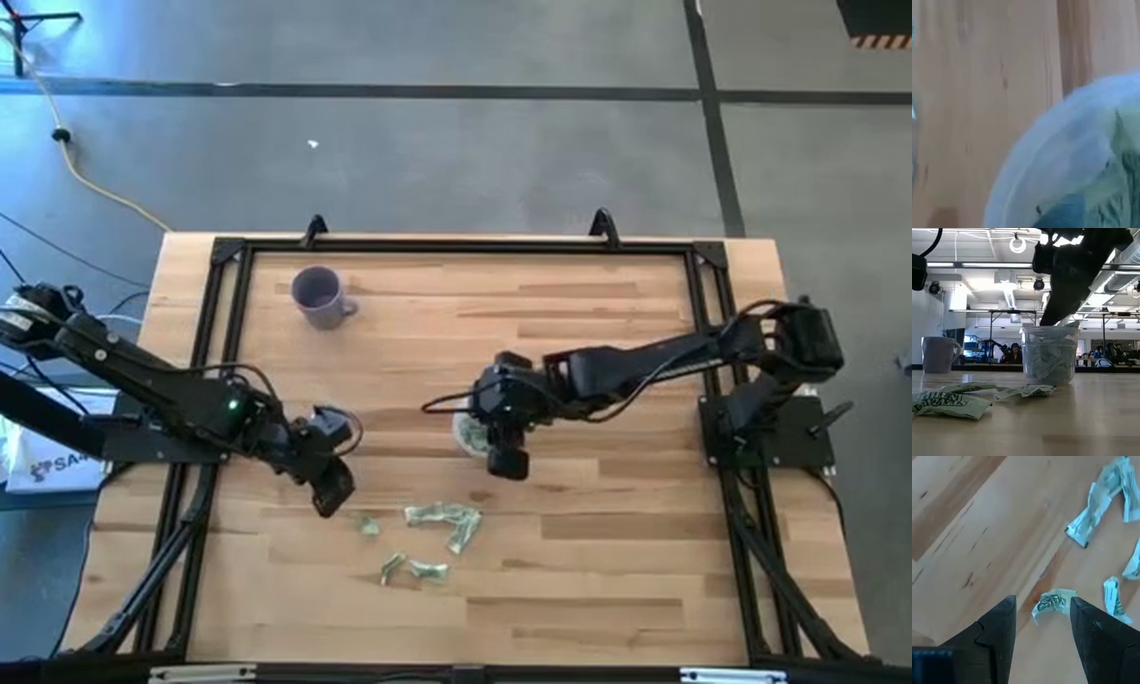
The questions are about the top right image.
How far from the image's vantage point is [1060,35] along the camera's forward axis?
0.740ft

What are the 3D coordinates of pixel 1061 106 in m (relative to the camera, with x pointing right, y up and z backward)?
(0.011, 0.002, -0.125)

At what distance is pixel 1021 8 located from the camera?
235 millimetres

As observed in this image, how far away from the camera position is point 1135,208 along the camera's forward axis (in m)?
0.118

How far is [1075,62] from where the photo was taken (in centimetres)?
21.9

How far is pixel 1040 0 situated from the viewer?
9.23 inches

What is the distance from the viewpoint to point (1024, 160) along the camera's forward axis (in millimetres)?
122

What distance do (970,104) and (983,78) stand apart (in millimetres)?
16

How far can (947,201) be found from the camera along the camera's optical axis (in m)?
0.211

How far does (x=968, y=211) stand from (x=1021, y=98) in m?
0.065

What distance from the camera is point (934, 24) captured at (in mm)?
243

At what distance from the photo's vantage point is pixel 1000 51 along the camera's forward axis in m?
0.230

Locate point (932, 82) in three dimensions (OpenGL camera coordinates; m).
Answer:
(-0.049, 0.017, -0.233)

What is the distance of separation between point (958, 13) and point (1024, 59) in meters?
0.049

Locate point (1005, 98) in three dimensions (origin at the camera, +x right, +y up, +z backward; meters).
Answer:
(-0.010, 0.008, -0.221)

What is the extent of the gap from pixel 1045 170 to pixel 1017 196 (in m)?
0.012

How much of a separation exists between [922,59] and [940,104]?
29 millimetres

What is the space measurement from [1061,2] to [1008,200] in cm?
14.5
